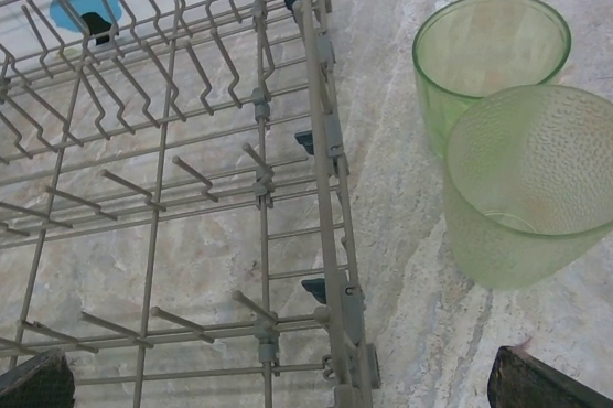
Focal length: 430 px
- Suppose the dish rack at [184, 119] gets bumped leftward in the photo. Does that move it toward the centre?
- no
- To push the smooth green cup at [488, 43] off the farther of the photo's left and right edges, which side of it do I poke, left or right?
- right
